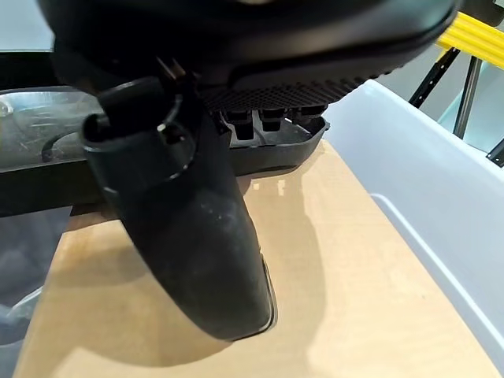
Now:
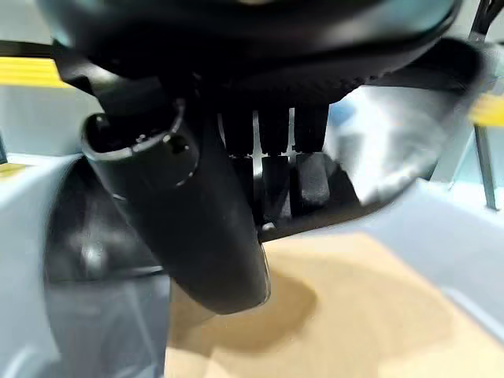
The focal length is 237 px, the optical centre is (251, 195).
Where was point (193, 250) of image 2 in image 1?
on the gripper
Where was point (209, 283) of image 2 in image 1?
on the gripper
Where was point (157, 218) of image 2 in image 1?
on the gripper
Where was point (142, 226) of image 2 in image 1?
on the gripper
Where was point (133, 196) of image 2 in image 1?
on the gripper
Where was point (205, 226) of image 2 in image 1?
on the gripper
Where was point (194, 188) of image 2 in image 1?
on the gripper
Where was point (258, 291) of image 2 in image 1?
on the gripper
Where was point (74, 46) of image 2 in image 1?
on the gripper
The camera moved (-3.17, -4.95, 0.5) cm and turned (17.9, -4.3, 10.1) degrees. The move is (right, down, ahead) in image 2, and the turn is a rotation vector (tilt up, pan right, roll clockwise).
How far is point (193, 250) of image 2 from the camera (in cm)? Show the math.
Same point in image 1: it moves with the camera, so can't triangulate
Estimated depth ~ 7.3 cm
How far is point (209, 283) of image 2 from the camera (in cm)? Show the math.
Same point in image 1: it moves with the camera, so can't triangulate
Estimated depth ~ 8.2 cm
